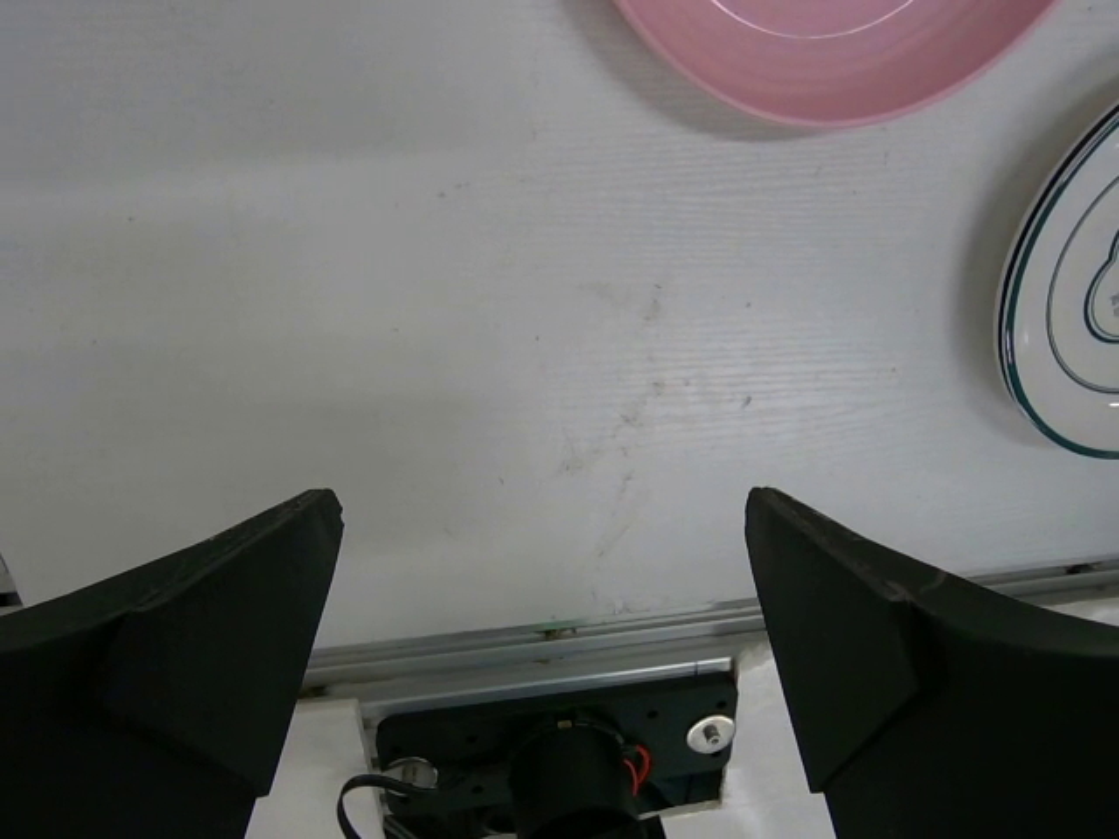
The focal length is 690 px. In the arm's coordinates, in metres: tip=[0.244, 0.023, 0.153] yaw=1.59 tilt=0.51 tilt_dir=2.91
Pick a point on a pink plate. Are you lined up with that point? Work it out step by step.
Pink plate: at (801, 62)
Going straight down, the gripper lands at: (501, 335)
Gap right in the picture ~ 0.110 m
Gap up in the picture ~ 0.100 m
Picture right, in the arm's axes = (cos(yaw), sin(yaw)) = (cos(1.59), sin(1.59)) = (-0.019, 1.000)
Picture up, in the arm's axes = (-sin(yaw), cos(yaw)) = (-1.000, -0.019)
Move = gap right * picture right + gap up * picture up = 0.110 * (-0.019, 1.000) + 0.100 * (-1.000, -0.019) = (-0.102, 0.108) m
Goal = tip + move = (0.244, 0.023) + (-0.102, 0.108) = (0.142, 0.131) m
Distance to move = sqrt((-0.102)**2 + 0.108**2) = 0.149 m
Lined up (within 0.02 m)? 0.149 >= 0.02, so no
